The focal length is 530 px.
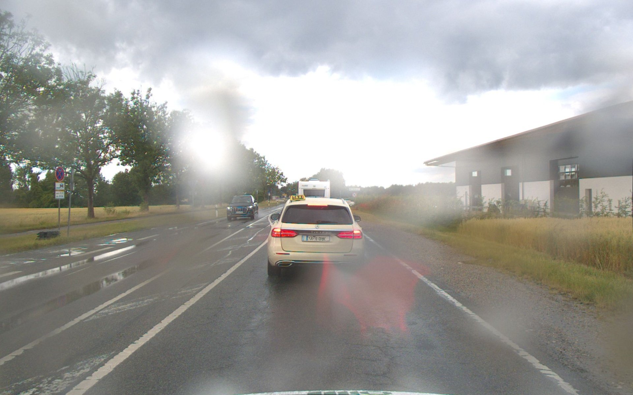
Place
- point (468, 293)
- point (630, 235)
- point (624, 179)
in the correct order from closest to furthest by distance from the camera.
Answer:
point (468, 293) < point (630, 235) < point (624, 179)

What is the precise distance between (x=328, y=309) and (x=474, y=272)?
168 inches

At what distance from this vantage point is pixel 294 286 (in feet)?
29.9

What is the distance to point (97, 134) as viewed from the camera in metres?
38.8

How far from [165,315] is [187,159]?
62.4 metres

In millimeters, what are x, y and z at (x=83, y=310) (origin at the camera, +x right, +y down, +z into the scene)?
(-3211, 1500, 7181)

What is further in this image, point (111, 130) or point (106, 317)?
point (111, 130)

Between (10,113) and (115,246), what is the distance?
1104 cm

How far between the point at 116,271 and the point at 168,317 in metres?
5.20

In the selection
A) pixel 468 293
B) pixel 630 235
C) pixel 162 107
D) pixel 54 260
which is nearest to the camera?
pixel 468 293

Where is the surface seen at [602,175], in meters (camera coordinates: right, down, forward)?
(23.40, -1.46, 44.36)

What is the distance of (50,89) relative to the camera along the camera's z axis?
26.3 meters

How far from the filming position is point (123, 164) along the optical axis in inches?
2139

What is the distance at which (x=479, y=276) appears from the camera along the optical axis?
36.1 feet

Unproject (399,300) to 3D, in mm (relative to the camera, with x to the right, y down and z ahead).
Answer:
(1166, 1521, 7971)

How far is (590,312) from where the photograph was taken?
24.2 ft

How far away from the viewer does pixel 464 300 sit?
7961 mm

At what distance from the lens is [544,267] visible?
36.8 feet

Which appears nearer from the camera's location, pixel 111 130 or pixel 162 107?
pixel 111 130

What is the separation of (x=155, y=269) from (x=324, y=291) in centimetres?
448

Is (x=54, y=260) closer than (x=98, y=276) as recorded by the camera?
No

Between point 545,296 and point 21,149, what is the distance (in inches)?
1160

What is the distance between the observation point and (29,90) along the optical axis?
25.2 meters
